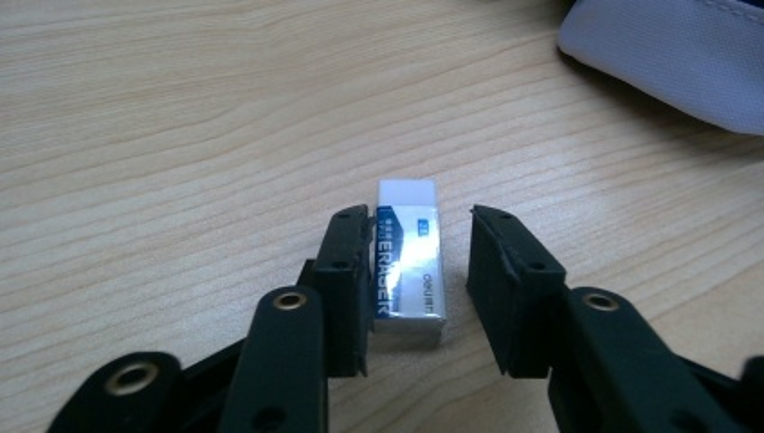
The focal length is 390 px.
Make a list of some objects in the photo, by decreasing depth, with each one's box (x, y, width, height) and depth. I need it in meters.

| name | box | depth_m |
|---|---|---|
| gray fabric pouch | [559, 0, 205, 135] | 0.117 |
| white eraser | [373, 179, 72, 157] | 0.098 |

